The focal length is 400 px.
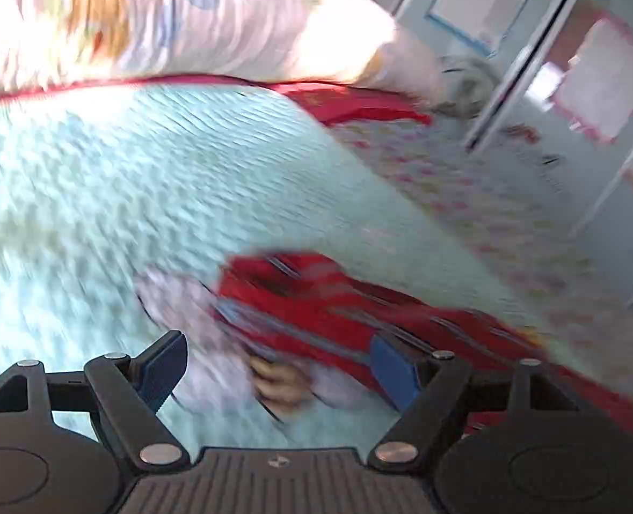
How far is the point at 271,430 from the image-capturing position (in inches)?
7.96

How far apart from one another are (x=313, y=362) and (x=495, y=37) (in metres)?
1.901

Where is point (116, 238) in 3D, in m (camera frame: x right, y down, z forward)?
(-0.127, -0.012, 0.239)

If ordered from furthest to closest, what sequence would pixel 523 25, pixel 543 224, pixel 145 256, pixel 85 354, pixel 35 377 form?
pixel 523 25 > pixel 543 224 > pixel 145 256 > pixel 85 354 > pixel 35 377

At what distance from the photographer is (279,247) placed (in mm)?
313

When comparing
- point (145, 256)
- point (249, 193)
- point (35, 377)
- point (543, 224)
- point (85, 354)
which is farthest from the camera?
point (543, 224)

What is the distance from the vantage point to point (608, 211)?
156.7 cm

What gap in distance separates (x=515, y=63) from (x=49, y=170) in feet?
6.289

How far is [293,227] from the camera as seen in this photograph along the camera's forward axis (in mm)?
343

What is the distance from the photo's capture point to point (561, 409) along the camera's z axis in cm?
7.6

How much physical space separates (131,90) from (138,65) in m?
0.030

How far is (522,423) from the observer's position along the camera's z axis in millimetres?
67

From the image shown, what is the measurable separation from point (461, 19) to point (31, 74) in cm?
190.6

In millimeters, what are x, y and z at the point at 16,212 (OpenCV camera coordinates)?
(-190, -28, 207)

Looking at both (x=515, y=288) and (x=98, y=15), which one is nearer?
(x=98, y=15)

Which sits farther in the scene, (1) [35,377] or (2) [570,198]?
(2) [570,198]

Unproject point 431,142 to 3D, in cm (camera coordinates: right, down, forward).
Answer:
(24.3, -23.7, 80.6)

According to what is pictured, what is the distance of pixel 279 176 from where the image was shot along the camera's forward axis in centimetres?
39.6

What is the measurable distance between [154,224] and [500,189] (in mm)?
768

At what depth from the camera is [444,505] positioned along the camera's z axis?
0.164ft

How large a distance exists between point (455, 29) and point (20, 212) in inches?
77.99

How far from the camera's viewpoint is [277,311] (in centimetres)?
26.3
